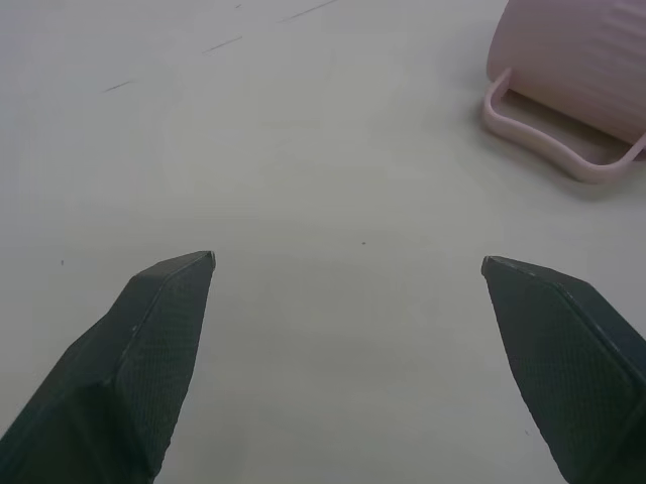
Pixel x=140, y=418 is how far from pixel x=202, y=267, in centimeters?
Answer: Approximately 4.0 centimeters.
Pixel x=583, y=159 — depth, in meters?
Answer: Approximately 0.191 meters.
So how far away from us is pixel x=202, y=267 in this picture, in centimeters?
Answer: Approximately 9.5 centimeters.
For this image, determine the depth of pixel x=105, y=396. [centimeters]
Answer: Approximately 5.5 centimeters.
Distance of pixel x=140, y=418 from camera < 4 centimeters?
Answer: No.
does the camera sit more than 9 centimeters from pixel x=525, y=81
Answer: Yes.
